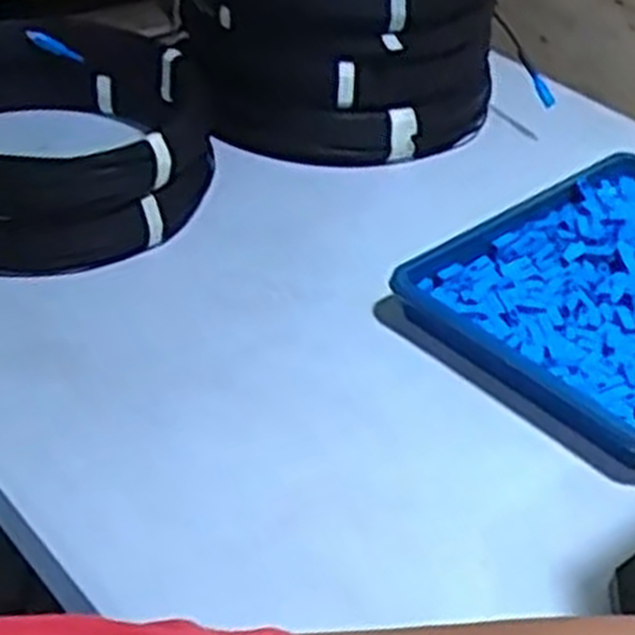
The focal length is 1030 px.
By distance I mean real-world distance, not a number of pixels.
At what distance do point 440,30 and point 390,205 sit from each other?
15.7 cm

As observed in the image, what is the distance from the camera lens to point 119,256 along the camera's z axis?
77.8 cm

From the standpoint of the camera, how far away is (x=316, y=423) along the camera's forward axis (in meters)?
0.68

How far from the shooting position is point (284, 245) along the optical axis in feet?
2.77

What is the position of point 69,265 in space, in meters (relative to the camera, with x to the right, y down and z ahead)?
(-0.183, -0.038, 0.766)

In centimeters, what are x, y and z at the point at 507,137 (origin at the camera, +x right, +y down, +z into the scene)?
(18.0, -17.0, 99.4)

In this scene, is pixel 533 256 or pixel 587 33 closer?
pixel 533 256

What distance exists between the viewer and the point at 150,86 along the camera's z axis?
34.60 inches

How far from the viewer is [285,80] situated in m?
0.89

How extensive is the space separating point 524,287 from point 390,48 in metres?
0.24

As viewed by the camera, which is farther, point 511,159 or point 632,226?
point 511,159

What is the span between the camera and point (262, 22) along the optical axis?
2.829 feet

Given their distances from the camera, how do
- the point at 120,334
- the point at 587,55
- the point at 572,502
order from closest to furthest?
1. the point at 572,502
2. the point at 120,334
3. the point at 587,55

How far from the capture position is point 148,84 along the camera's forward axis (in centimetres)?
87.8

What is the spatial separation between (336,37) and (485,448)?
0.38 metres

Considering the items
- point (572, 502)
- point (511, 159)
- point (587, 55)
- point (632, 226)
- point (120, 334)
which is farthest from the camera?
point (587, 55)

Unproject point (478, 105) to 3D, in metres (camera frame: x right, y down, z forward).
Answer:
(0.151, -0.198, 0.983)

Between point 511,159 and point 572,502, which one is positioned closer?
point 572,502

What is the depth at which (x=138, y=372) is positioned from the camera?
2.353 ft

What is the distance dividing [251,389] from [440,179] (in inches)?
12.30

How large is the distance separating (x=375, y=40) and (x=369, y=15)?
0.87 inches

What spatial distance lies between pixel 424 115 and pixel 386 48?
7.8cm

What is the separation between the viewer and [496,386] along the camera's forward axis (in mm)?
718
